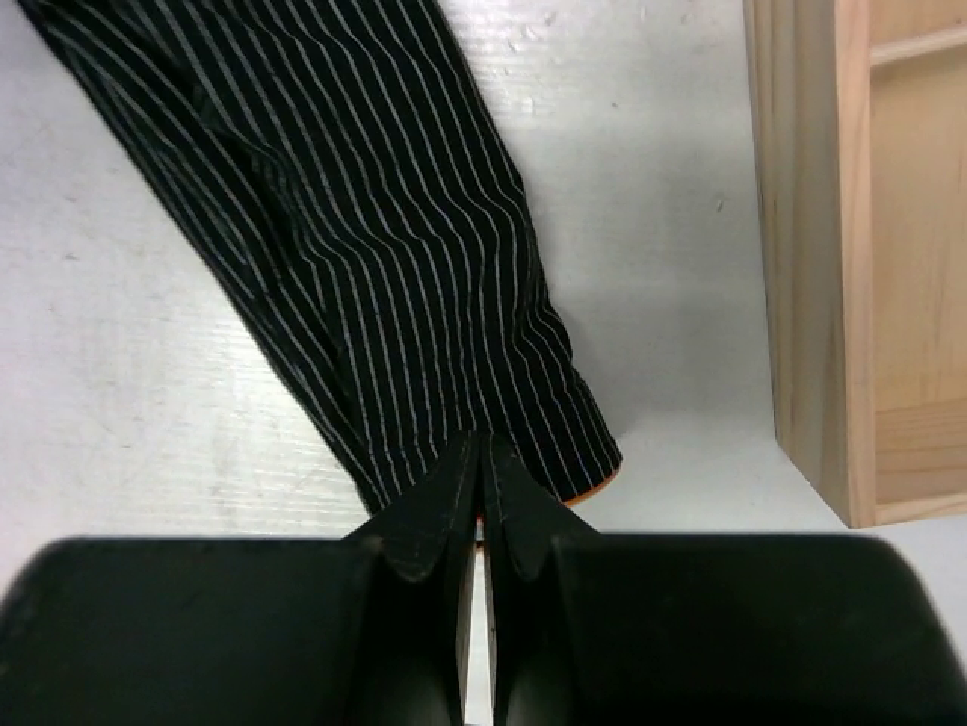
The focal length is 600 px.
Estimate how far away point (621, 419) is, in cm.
20.1
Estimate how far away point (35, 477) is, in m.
0.225
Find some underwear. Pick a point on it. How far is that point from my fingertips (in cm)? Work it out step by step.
Where the fingertips would meet: at (468, 436), depth ≈ 14.9 cm
Underwear: at (378, 229), depth ≈ 17.7 cm
Forward = object depth − fingertip depth = 17.7 − 14.9 = 2.8 cm
Right of the fingertips ≈ -2.7 cm
Down from the fingertips ≈ -5.8 cm
Straight-line distance = √(forward² + right² + down²) = √(2.8² + (-2.7)² + (-5.8)²) = 7.0 cm
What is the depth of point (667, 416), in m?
0.200
